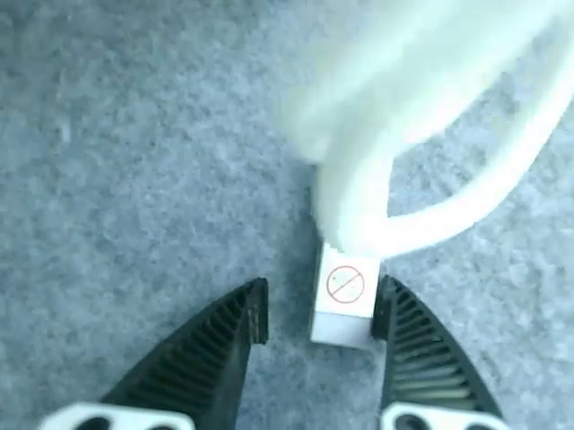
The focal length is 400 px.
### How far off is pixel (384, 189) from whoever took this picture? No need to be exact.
Maybe 12 centimeters.

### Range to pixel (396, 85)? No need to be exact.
Roughly 12 centimeters.

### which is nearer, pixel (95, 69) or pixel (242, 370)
It's pixel (242, 370).

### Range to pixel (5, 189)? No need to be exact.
About 12 centimeters.

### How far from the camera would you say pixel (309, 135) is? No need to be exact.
It's about 12 centimeters away.

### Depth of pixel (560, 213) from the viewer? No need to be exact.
12 centimeters from the camera.

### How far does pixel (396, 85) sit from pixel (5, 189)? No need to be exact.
They're about 12 centimeters apart.

